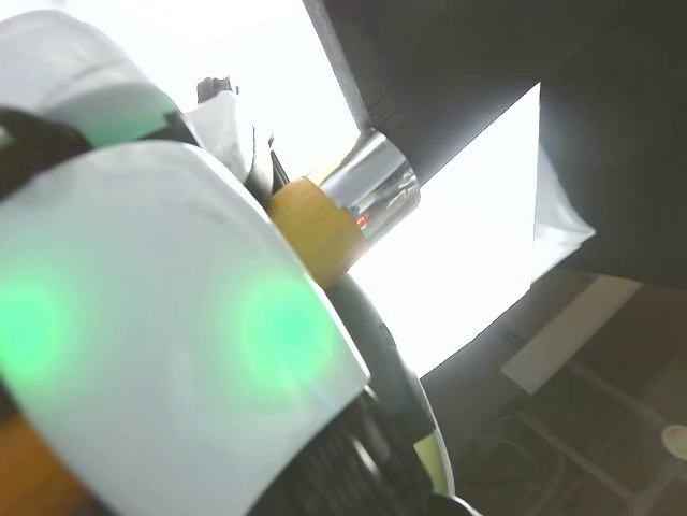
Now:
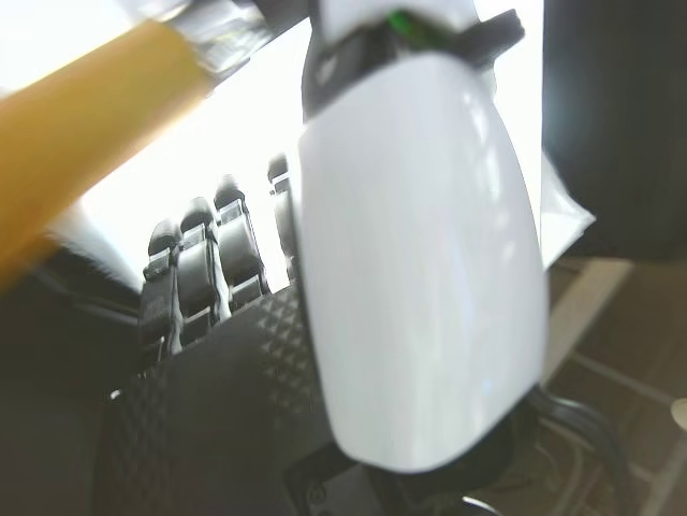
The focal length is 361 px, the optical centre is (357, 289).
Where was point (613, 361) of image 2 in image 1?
[611, 377]
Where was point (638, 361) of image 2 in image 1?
[636, 380]
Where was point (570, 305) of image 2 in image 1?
[575, 314]
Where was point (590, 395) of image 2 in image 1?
[582, 407]
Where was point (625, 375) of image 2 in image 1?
[620, 392]
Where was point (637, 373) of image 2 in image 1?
[633, 391]
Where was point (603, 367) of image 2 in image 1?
[600, 381]
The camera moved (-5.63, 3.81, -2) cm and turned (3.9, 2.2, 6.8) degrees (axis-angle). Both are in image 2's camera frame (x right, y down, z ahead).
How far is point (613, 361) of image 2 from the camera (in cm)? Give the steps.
Same point in image 1: (611, 377)
Lens distortion: too large to triangulate
Estimated depth ≈ 176.7 cm
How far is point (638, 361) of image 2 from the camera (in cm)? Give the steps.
Same point in image 1: (636, 380)
Lens distortion: too large to triangulate
Estimated depth ≈ 176.8 cm
